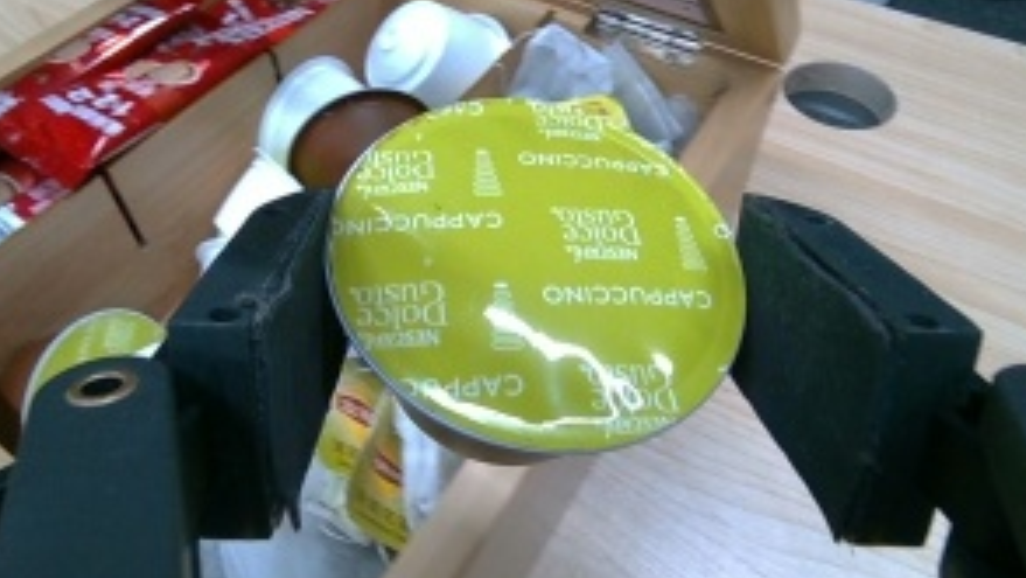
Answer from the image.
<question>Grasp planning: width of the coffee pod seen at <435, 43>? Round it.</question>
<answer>Around 4 centimeters, I'd say.</answer>
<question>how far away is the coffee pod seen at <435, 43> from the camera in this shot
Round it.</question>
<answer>It's about 25 centimeters away.</answer>
